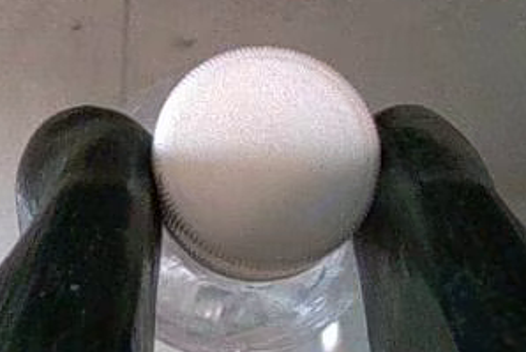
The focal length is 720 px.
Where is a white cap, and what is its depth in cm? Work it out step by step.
Location: (265, 140)
Opposite edges: (245, 50), (290, 275)
Apparent span = √((290 − 245)² + (275 − 50)²) = 229 px
True span ≈ 2.8 cm
Depth = focal length × true span / apparent span = 720 × 2.8 / 229 = 8.8 cm
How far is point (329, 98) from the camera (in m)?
0.09
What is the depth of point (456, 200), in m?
0.07
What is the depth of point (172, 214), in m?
0.09
